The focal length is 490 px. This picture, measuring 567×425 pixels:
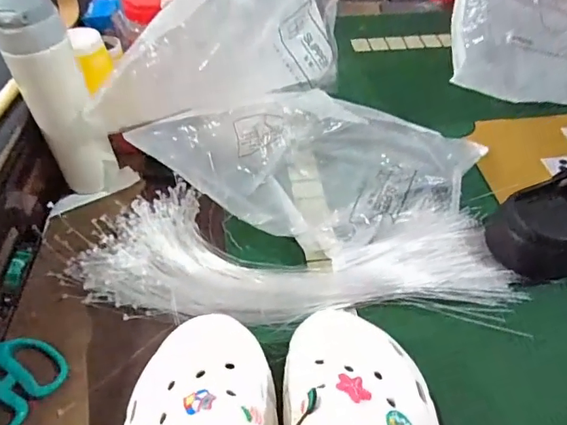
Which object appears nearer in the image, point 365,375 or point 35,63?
point 365,375

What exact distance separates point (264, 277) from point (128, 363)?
0.481ft

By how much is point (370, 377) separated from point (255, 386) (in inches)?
3.27

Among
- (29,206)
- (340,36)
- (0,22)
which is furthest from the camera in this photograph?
(340,36)

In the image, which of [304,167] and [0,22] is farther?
[304,167]

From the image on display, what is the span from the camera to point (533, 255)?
481mm

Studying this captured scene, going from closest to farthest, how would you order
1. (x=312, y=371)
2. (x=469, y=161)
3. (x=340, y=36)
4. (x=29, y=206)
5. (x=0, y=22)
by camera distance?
(x=312, y=371) < (x=0, y=22) < (x=29, y=206) < (x=469, y=161) < (x=340, y=36)

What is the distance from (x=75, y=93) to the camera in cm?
51.2

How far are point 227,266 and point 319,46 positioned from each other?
12.39 inches

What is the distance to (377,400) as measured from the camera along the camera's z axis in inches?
13.14

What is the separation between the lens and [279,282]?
0.488 m

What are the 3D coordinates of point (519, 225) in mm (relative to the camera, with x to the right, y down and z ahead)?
(232, 13, 487)

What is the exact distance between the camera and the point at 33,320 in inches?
18.92

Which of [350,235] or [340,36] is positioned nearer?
[350,235]

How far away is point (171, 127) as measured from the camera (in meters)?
0.556

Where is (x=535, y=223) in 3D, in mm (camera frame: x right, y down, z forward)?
(245, 11, 481)

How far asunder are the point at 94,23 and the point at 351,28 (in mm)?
410

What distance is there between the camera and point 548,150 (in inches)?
25.22

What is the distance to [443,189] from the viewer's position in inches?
22.42

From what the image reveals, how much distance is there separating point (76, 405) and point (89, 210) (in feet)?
0.765

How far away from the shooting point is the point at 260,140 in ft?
1.980

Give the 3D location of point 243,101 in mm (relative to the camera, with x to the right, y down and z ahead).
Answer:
(-48, -133, 593)

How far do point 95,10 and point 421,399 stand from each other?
65.0cm
